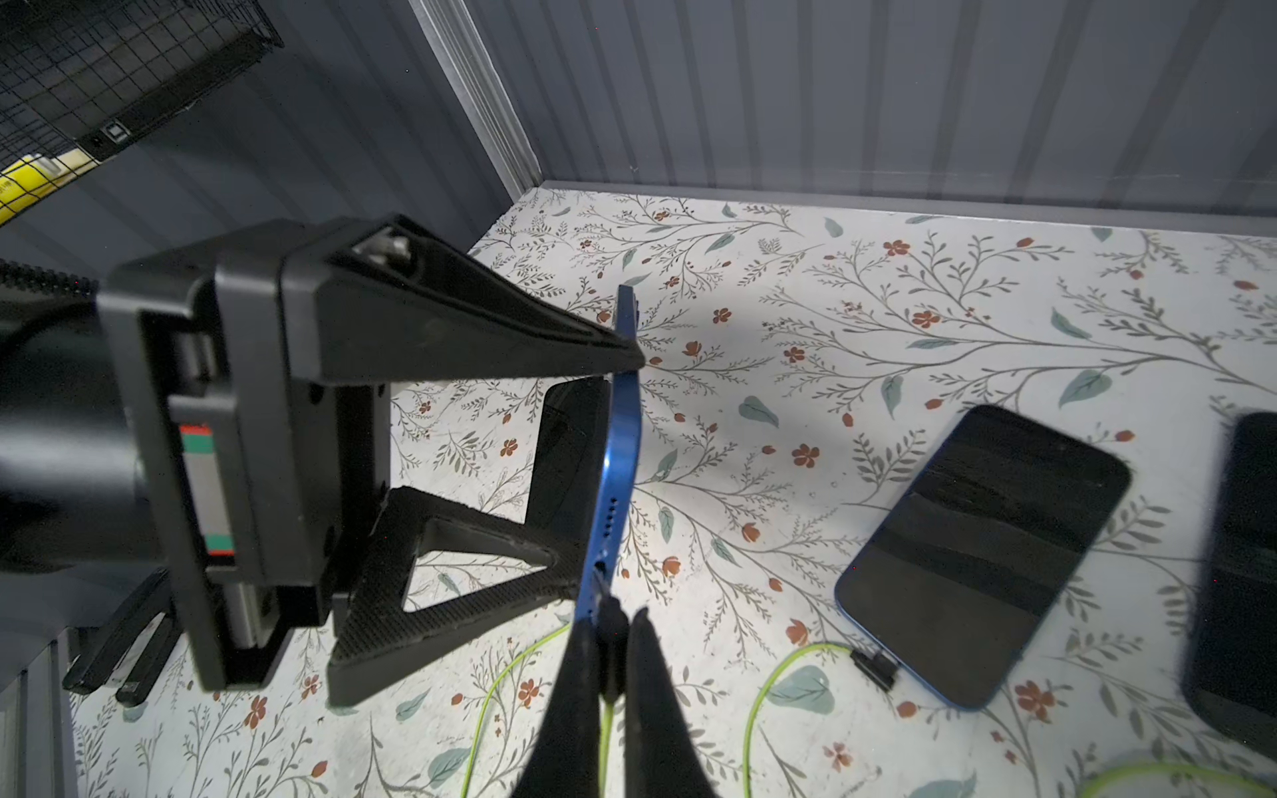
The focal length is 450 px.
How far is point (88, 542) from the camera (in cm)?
8.8
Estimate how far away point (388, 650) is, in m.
0.12
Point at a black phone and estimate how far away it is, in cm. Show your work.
Location: (951, 586)
Edges: (900, 662), (1053, 430)
Apparent size = √((1053 - 900)² + (662 - 430)²) = 278 px
Actual size ≈ 14.8 cm
Depth = focal length × actual size / apparent size = 450 × 14.8 / 278 = 24.0 cm
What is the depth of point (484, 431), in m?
0.41
